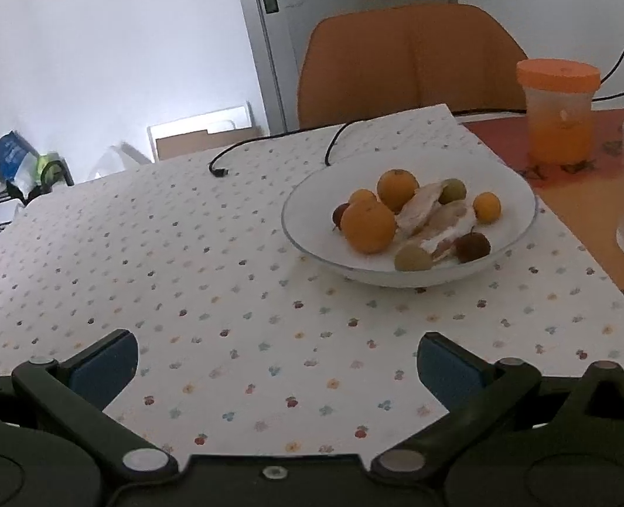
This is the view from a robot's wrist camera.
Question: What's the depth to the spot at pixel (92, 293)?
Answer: Somewhere near 0.377 metres.

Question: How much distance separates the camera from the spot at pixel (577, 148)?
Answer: The depth is 0.431 metres.

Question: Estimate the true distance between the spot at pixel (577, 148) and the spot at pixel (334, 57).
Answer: About 0.498 metres, straight-line.

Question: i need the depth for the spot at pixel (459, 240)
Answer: Roughly 0.315 metres.

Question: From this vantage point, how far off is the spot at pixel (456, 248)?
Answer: 0.315 metres or so.

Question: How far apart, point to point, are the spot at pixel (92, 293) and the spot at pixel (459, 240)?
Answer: roughly 0.326 metres

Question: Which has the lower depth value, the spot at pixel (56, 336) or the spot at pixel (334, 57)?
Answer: Pretty sure it's the spot at pixel (56, 336).

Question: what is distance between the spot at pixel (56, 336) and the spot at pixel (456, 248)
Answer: roughly 0.336 metres

